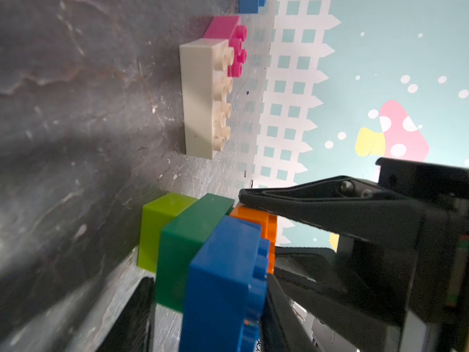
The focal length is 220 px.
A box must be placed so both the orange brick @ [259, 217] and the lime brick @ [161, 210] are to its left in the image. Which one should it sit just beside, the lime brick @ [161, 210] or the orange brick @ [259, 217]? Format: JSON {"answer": "the orange brick"}
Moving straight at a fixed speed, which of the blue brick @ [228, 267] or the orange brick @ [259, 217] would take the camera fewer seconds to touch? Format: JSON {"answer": "the blue brick"}
